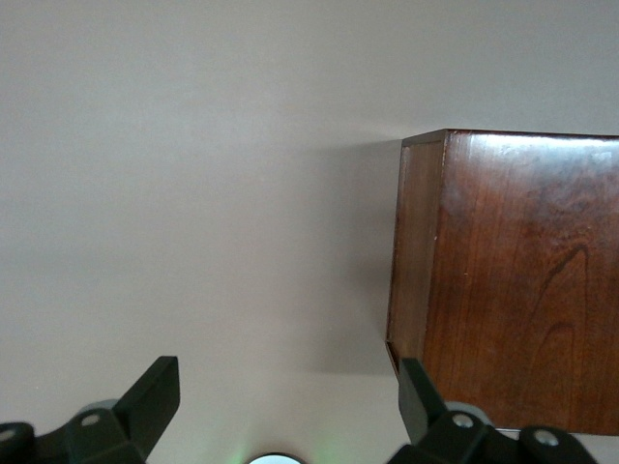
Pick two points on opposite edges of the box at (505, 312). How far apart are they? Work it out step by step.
Actual size: about 33.7 cm
Edge pixels: (500, 425), (513, 133)
Size in the image = sqrt((513 - 500)^2 + (425 - 133)^2) = 292 px
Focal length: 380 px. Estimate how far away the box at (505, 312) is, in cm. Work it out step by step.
Distance from the camera = focal length * actual size / size in the image = 380 * 33.7 / 292 = 43.9 cm
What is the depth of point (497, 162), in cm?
38.3
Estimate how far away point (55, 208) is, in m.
0.619
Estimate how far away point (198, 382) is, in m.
0.676
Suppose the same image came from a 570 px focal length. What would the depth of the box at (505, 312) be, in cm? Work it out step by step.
Distance from the camera = focal length * actual size / size in the image = 570 * 33.7 / 292 = 65.8 cm
